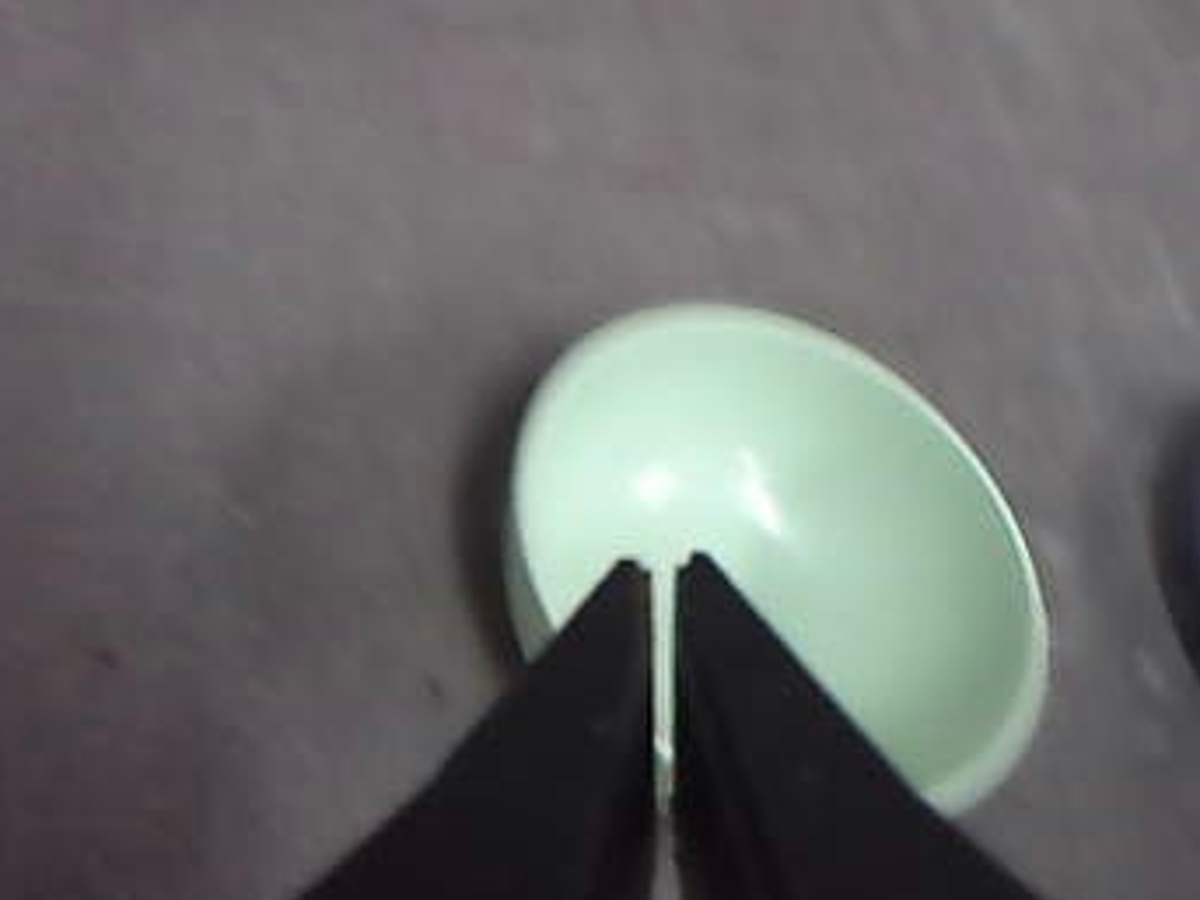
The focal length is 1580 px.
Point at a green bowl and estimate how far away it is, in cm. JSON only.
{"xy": [697, 428], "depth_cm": 42.0}
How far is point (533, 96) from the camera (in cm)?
52.4
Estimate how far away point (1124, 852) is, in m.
0.422
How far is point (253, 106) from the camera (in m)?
0.468
